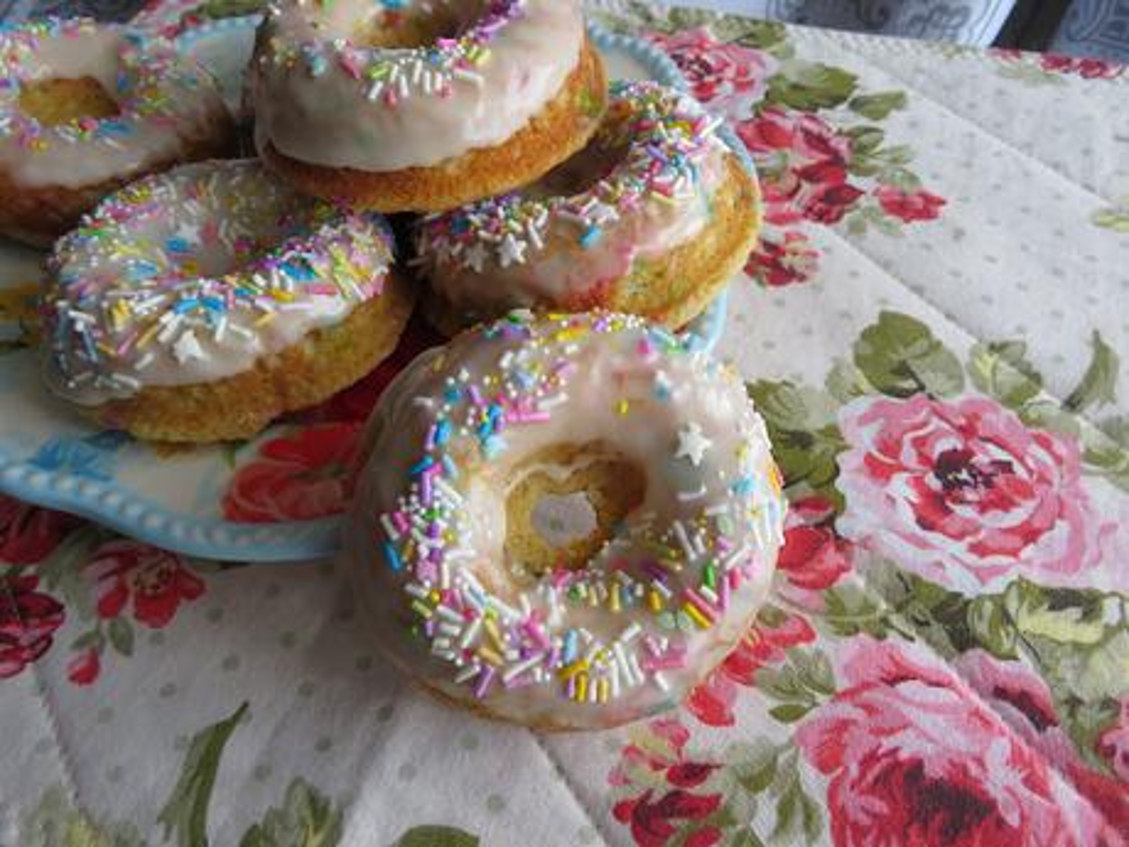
The camera's distance to the baked donut seen at (563,519) comes out to 32 centimeters.
The real width of the baked donut seen at (563,519) is roughly 8 centimeters.
